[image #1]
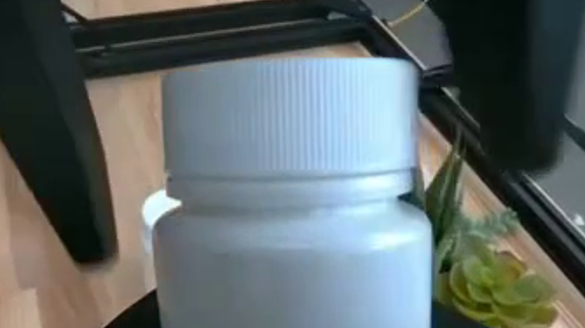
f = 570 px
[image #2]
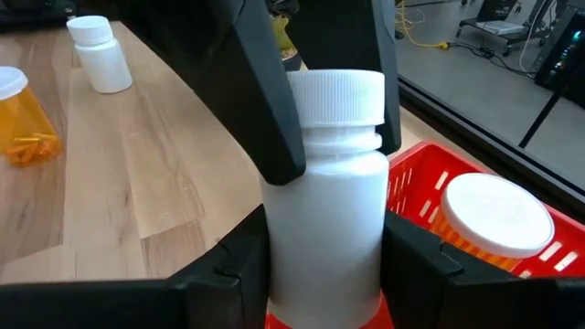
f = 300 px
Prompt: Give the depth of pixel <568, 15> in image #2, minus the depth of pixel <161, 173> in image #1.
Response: 1652 millimeters

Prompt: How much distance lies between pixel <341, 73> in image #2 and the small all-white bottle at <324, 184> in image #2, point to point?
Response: 27 millimeters

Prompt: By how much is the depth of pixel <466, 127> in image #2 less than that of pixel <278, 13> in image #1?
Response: 354 millimeters

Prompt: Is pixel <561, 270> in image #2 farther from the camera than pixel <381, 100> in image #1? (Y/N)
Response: Y

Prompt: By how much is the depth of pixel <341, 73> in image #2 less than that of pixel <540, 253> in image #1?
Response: 369 millimeters

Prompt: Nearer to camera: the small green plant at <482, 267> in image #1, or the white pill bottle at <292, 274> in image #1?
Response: the white pill bottle

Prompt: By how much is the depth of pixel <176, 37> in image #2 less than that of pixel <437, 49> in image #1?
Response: 2219 millimeters

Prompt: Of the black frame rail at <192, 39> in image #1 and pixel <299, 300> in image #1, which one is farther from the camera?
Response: the black frame rail at <192, 39> in image #1

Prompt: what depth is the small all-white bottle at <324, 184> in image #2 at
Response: 72 millimeters

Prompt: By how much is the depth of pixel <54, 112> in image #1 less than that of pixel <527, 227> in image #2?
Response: 61 millimeters

